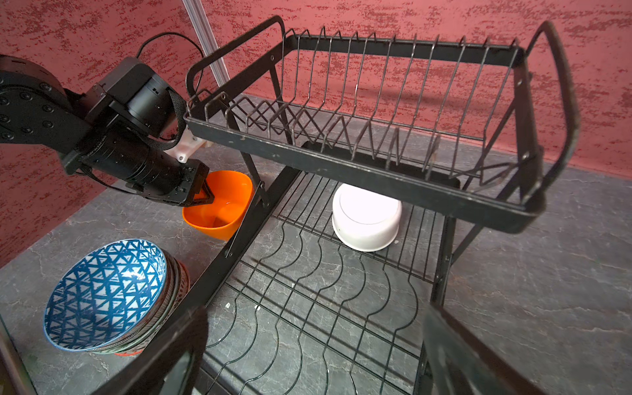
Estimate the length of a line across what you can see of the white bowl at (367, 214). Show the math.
Real size ≈ 9.8 cm
Opposite edges: (332, 211), (398, 231)
Size in pixels = √((398 − 332)² + (231 − 211)²) = 69 px
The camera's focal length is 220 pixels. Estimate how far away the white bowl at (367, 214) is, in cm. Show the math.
Depth = focal length × real size ÷ size in pixels = 220 × 9.8 ÷ 69 = 31.2 cm
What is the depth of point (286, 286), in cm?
32.8
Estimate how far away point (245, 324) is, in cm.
31.3
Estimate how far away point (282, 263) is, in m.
0.350
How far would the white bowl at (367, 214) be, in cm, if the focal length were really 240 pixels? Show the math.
Depth = focal length × real size ÷ size in pixels = 240 × 9.8 ÷ 69 = 34.1 cm
